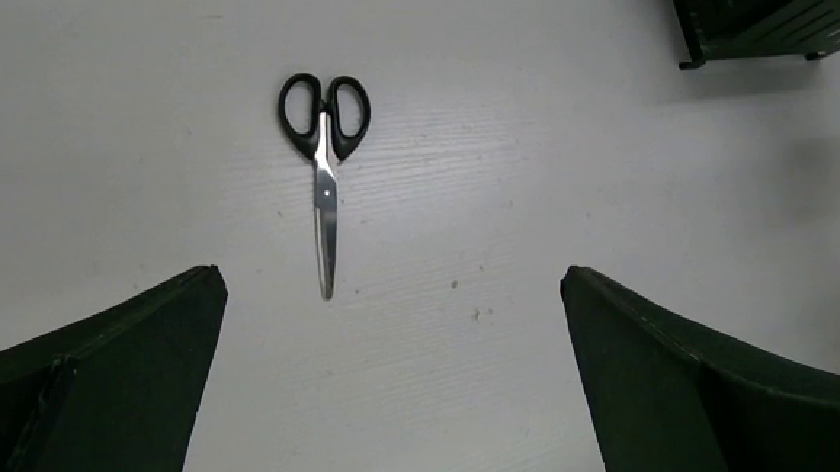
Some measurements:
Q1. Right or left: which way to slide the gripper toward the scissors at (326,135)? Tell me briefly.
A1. To reach the scissors at (326,135), the hand has to go left.

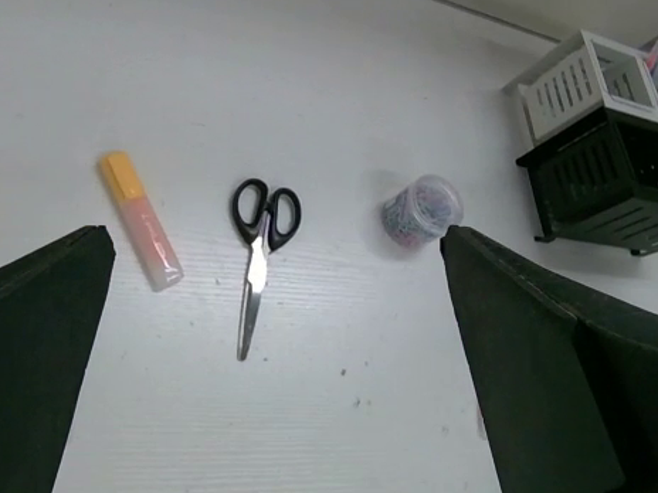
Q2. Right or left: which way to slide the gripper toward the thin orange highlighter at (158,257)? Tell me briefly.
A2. To reach the thin orange highlighter at (158,257), the hand has to go left.

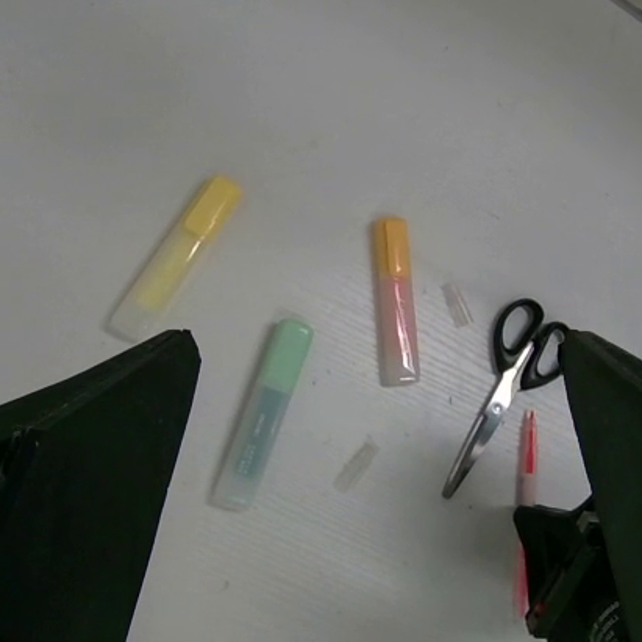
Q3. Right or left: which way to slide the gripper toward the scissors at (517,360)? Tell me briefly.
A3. To reach the scissors at (517,360), the hand has to go right.

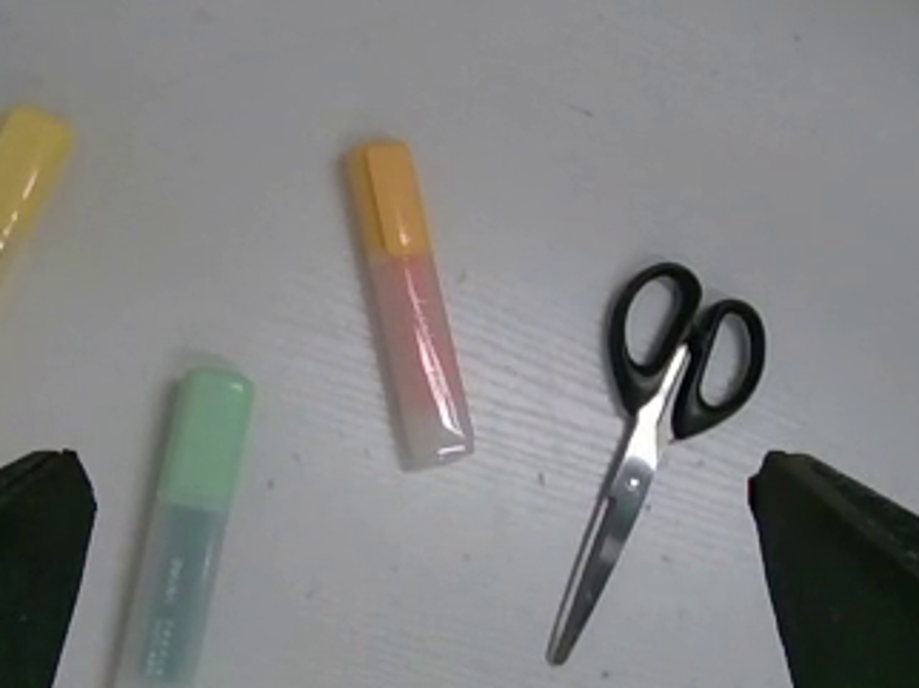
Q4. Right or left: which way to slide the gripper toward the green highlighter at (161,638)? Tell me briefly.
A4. To reach the green highlighter at (161,638), the hand has to go left.

